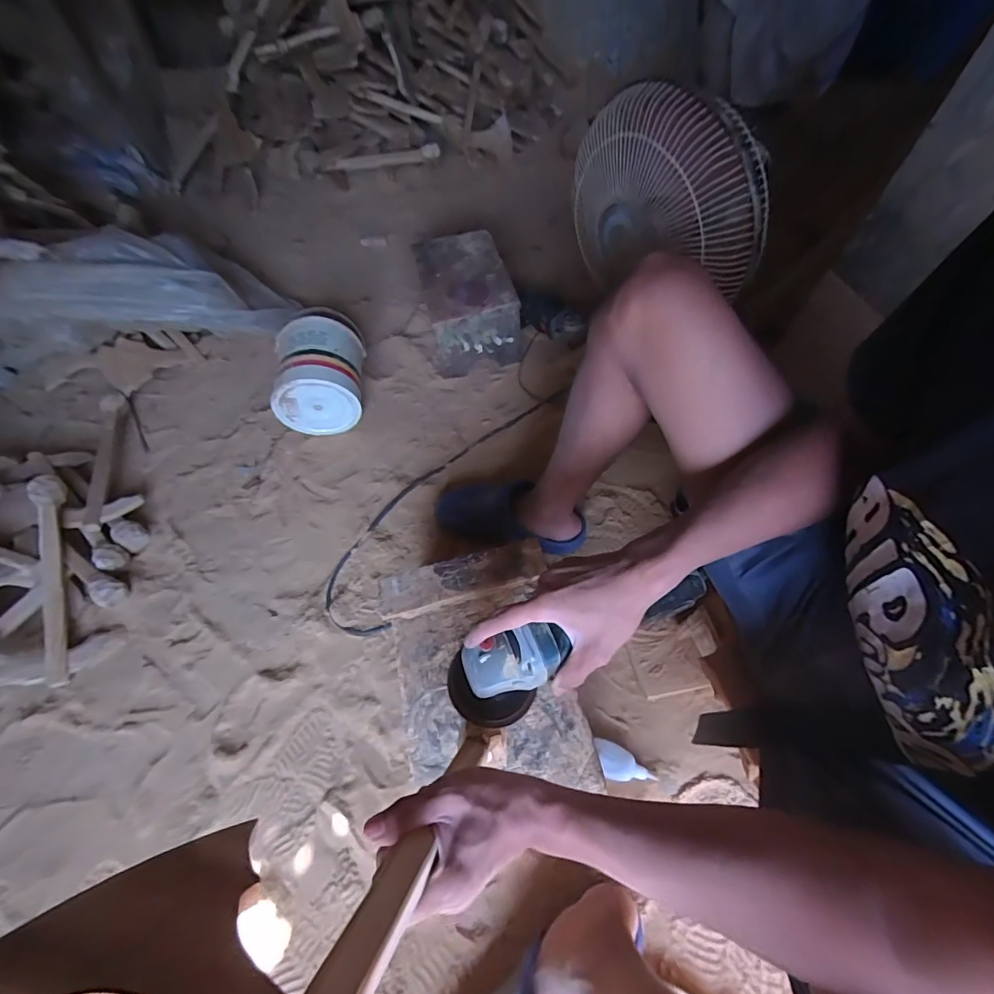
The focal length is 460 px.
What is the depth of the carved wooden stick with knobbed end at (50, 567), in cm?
82.5
